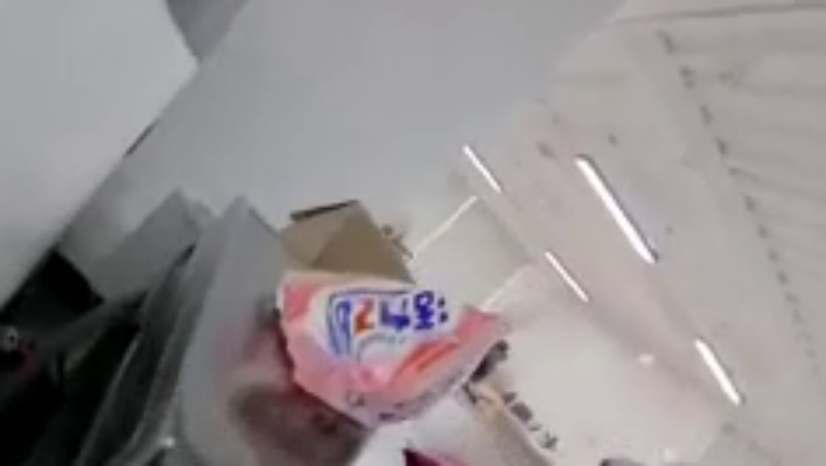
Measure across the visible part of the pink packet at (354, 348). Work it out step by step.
Physical size ≈ 15.6 cm
Opposite edges: (284, 341), (479, 361)
Size in the image = √((479 - 284)² + (361 - 341)²) = 196 px
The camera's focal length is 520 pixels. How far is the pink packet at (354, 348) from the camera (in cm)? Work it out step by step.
Depth = focal length · physical size / size in the image = 520 · 15.6 / 196 = 41.4 cm
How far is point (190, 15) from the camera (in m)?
0.361
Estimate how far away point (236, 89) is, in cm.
148.1
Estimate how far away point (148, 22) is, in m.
0.330
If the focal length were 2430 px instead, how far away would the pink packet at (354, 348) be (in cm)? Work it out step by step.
Depth = focal length · physical size / size in the image = 2430 · 15.6 / 196 = 193.4 cm
